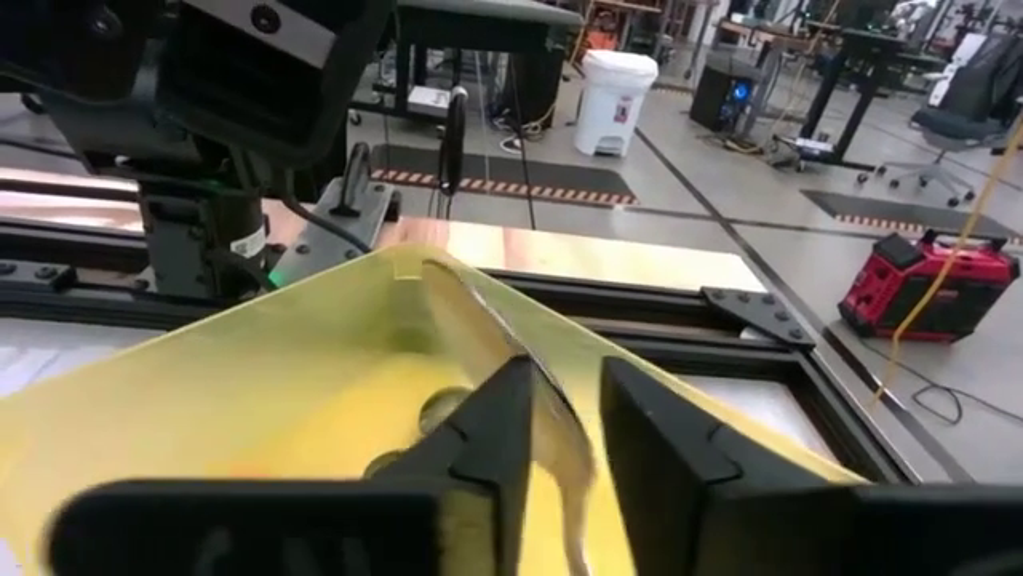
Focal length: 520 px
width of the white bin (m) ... 0.37
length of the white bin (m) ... 0.61
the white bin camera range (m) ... 3.10
